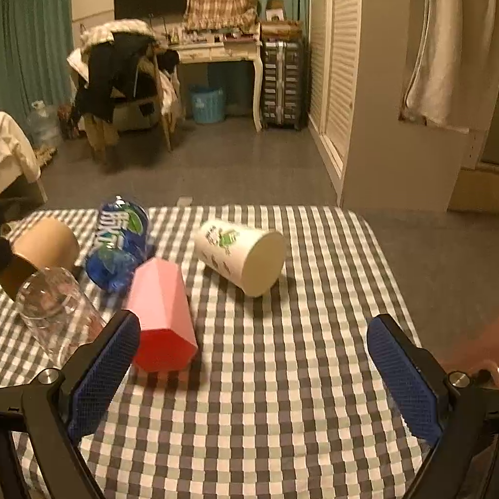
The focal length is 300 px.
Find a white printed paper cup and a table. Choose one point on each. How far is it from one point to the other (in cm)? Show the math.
White printed paper cup: pixel (240, 257), depth ≈ 28.5 cm
Table: pixel (280, 391), depth ≈ 23.0 cm
Offset across the image ≈ 11.6 cm
Depth offset = 28.5 − 23.0 = 5.5 cm
Straight-line distance = √(offset across the image² + depth offset²) = √(11.6² + 5.5²) = 12.8 cm
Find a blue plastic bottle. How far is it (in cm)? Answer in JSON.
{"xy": [120, 238], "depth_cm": 29.3}
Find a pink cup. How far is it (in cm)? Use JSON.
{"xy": [161, 318], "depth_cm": 21.9}
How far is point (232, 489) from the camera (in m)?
0.159
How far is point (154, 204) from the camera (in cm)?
146.6
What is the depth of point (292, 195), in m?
1.533
